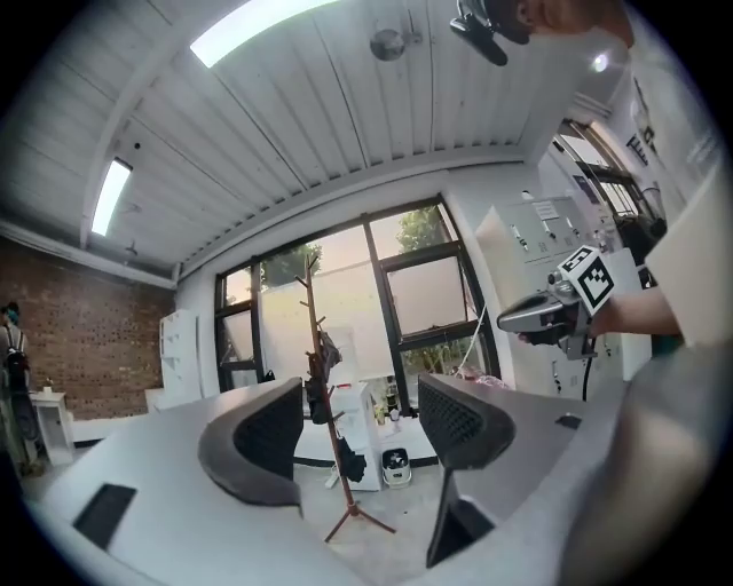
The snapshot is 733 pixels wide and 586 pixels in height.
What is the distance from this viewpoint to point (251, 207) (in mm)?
1811

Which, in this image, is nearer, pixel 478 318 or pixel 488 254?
pixel 488 254

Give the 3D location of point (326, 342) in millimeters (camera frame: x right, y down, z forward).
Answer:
(-187, 257, 861)

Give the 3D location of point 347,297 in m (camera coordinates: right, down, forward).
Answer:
(-0.173, 0.044, 1.898)

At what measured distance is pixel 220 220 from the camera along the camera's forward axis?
181.2 centimetres

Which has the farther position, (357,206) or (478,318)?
(357,206)

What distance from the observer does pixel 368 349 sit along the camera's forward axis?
1724mm

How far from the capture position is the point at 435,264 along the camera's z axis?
5.838 feet

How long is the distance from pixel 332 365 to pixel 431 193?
2110mm

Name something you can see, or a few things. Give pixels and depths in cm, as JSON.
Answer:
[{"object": "stand", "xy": [335, 448], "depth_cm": 70.1}]

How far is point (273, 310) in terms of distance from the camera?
6.953ft

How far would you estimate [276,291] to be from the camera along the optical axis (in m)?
2.166

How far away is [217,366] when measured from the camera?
2058mm

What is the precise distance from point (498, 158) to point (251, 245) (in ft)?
10.766

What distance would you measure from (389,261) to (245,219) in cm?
197.8

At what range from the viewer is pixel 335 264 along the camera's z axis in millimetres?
2024

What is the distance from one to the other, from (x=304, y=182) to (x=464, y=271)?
1987 millimetres
